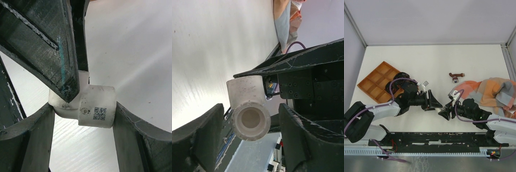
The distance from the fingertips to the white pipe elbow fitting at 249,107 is 0.016 metres.
